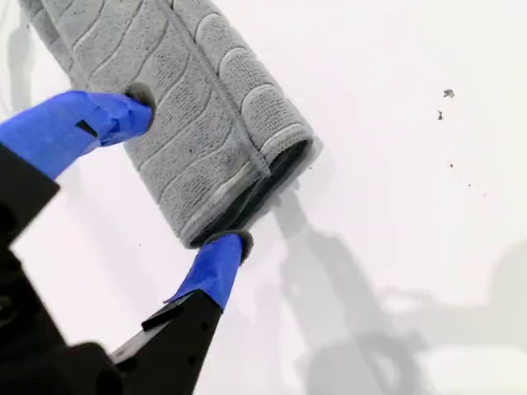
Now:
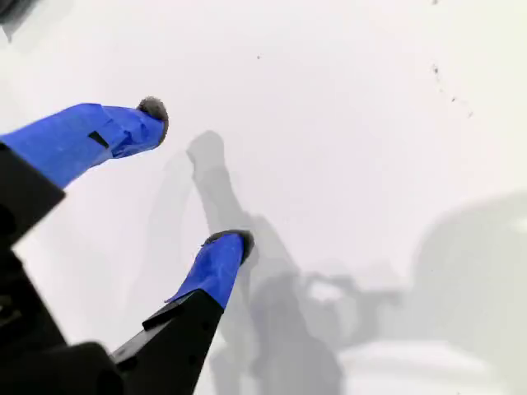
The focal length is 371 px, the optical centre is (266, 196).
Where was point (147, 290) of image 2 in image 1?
[229, 360]
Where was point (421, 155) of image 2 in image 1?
[438, 214]
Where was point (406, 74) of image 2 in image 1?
[412, 156]
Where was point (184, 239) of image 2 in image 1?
[255, 310]
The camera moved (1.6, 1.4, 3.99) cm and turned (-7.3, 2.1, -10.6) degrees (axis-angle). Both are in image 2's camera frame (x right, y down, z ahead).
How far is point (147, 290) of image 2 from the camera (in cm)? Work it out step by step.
Match in image 1: (229, 360)
Lens distortion: small
Without the rotation = (229, 360) rotated by (7.3, -2.1, 10.6) degrees = (193, 297)
Shift in x = 193 - 147 = 46 px
Pixels from centre = 193 - 266 = -73 px
Depth = (focal length * move right - pixels from centre * move ahead) / shift = (371 * 1.6 - (-73) * 3.99) / 46 = (593.6 - (-291.27)) / 46 = 884.87 / 46 = 19.2 cm
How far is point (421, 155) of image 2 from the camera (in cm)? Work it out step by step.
Match in image 1: (438, 214)
Lens distortion: small
Without the rotation = (438, 214) rotated by (7.3, -2.1, 10.6) degrees = (419, 197)
Shift in y = 197 - 155 = 42 px
Pixels from centre = 197 - 196 = 1 px
Depth = (focal length * move down - pixels from centre * move ahead) / shift = (371 * 1.4 - 1 * 3.99) / 42 = (519.4 - 3.99) / 42 = 515.41 / 42 = 12.3 cm
